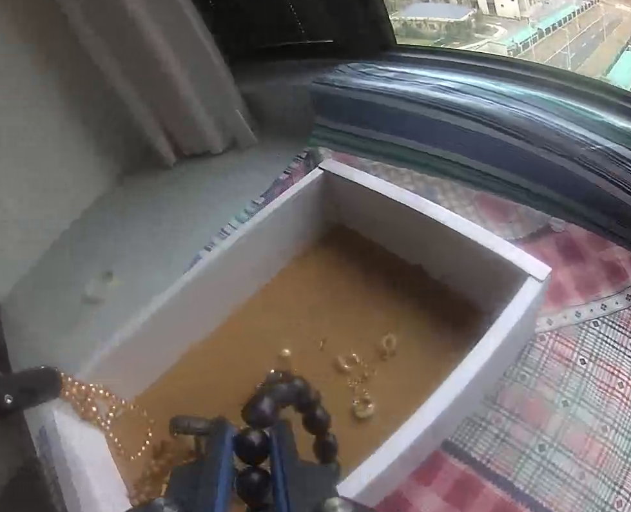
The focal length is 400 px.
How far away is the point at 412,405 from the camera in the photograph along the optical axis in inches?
14.24

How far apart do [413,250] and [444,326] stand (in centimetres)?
9.6

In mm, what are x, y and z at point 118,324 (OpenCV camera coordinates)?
(-320, 106, 582)

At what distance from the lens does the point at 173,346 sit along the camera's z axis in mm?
463

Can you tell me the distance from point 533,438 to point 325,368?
0.765ft

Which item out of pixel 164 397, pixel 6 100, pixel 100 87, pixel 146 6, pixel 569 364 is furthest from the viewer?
pixel 100 87

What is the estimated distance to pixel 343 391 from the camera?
1.284 feet

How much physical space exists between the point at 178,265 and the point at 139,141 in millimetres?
559

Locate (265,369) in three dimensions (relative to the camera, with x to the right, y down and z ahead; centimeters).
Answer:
(-5.6, 12.9, 43.6)

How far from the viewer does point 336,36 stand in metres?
0.705

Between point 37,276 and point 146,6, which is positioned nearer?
point 146,6

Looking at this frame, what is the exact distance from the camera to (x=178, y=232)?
0.696 metres

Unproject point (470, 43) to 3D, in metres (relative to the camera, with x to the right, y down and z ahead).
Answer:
(0.271, -0.364, 0.564)

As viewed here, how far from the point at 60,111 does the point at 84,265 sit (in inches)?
16.79

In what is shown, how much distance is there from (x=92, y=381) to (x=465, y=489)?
1.384 feet

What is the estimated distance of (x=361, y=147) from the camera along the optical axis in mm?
660

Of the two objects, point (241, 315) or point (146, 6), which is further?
point (146, 6)

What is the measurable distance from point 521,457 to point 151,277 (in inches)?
23.69

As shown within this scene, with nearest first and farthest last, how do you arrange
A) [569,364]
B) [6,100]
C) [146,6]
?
1. [569,364]
2. [146,6]
3. [6,100]

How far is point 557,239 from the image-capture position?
42.5 cm

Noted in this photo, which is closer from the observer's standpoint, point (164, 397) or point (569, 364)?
point (569, 364)

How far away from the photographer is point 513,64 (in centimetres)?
50.9

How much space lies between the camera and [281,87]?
2.426ft
